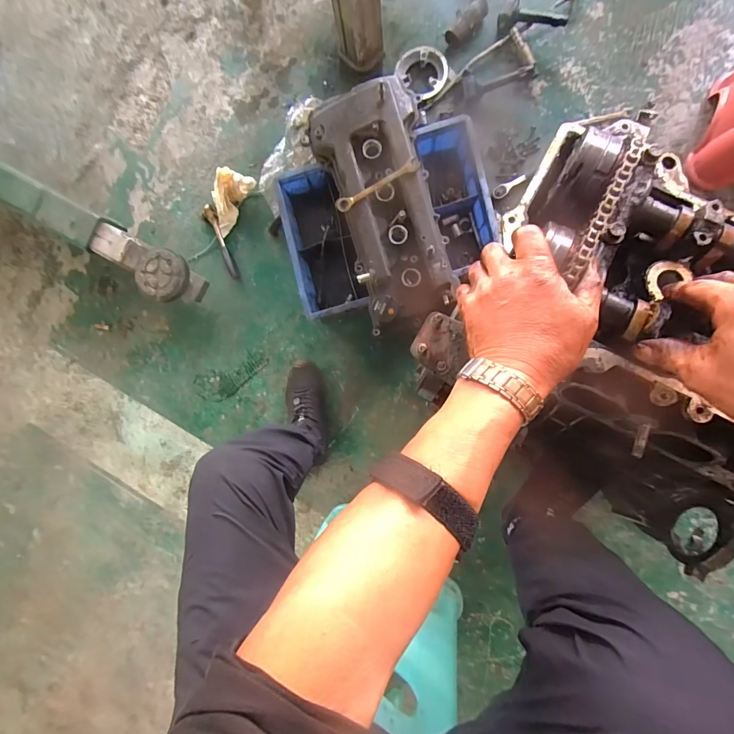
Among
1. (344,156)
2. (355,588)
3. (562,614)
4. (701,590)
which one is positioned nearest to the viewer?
(355,588)

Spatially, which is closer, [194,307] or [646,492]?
[646,492]

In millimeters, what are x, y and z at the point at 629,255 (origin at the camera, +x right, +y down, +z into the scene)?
(235, -100, 330)

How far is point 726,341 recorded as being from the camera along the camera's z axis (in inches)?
8.70

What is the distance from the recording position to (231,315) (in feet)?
3.089

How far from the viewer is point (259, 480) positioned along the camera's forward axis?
0.457 m

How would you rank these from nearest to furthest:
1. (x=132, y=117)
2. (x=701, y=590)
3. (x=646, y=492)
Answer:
(x=646, y=492) < (x=701, y=590) < (x=132, y=117)

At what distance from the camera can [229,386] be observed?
933mm

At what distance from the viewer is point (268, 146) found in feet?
2.979

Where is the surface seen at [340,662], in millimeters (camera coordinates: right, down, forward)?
(-12, 130, 162)

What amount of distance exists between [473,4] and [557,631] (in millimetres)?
1117

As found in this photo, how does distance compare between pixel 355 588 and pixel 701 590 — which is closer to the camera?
pixel 355 588

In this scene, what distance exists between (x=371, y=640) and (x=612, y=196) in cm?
33.3

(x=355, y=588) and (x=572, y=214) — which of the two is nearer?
(x=355, y=588)

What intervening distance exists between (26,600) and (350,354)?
3.798 feet

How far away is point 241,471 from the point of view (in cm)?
44.8

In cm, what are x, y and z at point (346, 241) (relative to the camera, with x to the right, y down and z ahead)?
(-4.5, -27.7, 80.8)

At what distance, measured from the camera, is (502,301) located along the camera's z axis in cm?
27.2

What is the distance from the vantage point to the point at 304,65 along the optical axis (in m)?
0.880

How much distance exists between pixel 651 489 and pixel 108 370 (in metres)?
1.217

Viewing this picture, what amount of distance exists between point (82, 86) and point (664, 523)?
161.0cm

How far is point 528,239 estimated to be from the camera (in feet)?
0.890

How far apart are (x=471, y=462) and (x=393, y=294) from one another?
1.798 ft
